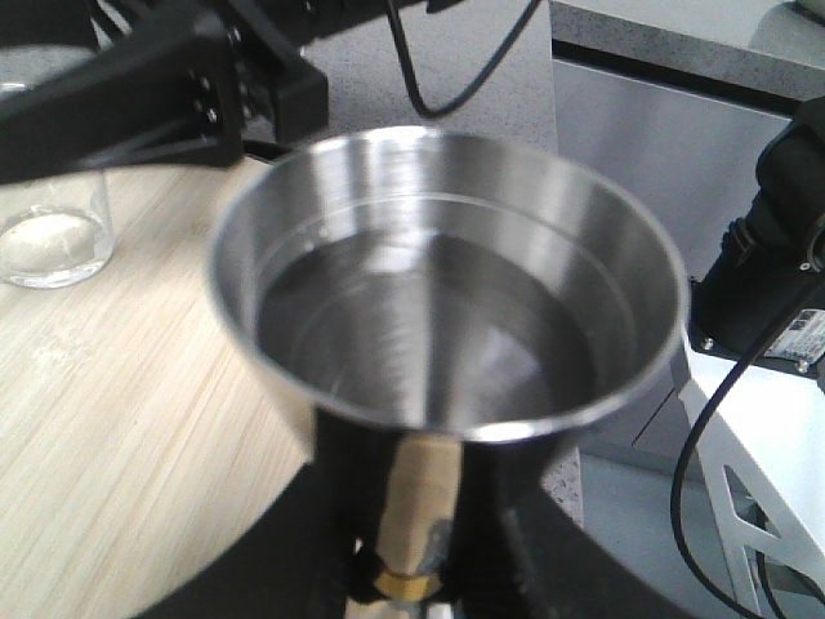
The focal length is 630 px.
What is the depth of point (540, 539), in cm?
7.6
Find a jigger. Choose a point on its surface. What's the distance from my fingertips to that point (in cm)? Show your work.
Where the fingertips would meet: pixel (411, 464), depth ≈ 11.6 cm
Jigger: pixel (445, 302), depth ≈ 12.0 cm
Forward = object depth − fingertip depth = 12.0 − 11.6 = 0.4 cm
Right of the fingertips ≈ 0.6 cm
Down from the fingertips ≈ -2.9 cm
Total distance = √(forward² + right² + down²) = √(0.4² + 0.6² + (-2.9)²) = 3.0 cm
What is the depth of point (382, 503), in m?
0.075
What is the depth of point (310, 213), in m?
0.107
